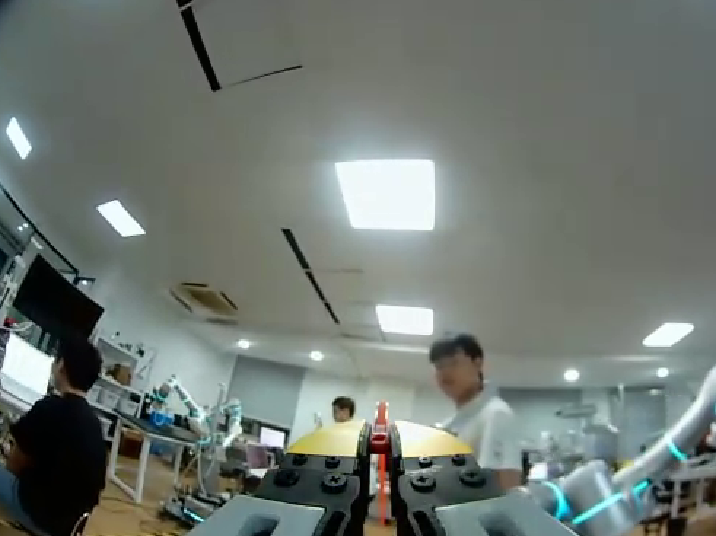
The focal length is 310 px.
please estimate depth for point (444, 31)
40.7 inches

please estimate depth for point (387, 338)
154.9 inches

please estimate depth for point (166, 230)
109.1 inches

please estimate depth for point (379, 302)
124.8 inches

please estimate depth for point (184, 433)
99.2 inches

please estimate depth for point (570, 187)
60.0 inches

